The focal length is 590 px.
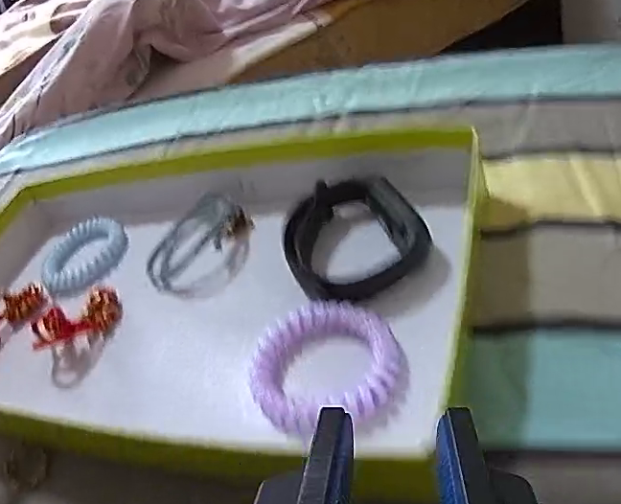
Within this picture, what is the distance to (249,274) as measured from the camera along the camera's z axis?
0.259 m

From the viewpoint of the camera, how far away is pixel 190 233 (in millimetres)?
297

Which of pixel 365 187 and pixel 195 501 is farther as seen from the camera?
pixel 365 187

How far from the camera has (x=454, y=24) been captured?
1014 millimetres

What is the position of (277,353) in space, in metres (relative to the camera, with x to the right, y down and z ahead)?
(-0.012, 0.036, 0.212)

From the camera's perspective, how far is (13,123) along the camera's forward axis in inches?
26.28

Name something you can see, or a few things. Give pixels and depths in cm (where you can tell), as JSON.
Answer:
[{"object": "black wristband", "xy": [356, 251], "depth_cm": 24.9}, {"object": "purple coil band", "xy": [328, 371]}, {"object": "blue coil band", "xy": [85, 253]}]

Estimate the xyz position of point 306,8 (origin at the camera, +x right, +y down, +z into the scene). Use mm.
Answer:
(-15, -388, 886)

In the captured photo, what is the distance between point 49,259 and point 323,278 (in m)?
0.179

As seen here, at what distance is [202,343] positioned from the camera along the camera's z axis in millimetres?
236

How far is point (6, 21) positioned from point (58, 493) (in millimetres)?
1884

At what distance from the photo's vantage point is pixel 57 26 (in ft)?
3.919

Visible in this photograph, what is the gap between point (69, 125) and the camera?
18.68 inches

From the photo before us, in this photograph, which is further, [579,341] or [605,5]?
[605,5]

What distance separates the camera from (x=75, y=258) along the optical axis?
0.318 metres

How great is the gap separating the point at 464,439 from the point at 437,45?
1037 mm

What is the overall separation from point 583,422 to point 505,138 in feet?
0.528

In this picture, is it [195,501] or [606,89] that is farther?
[606,89]
